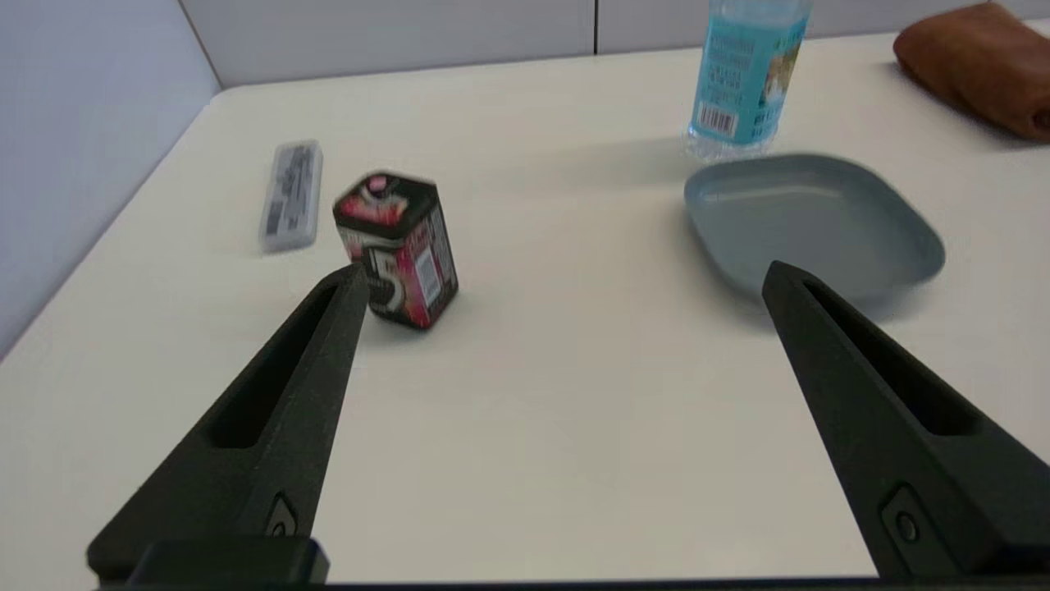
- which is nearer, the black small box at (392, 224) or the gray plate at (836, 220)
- The black small box
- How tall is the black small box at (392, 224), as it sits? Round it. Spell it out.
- Eight centimetres
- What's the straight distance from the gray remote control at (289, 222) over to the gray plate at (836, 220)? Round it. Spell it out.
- Thirty-eight centimetres
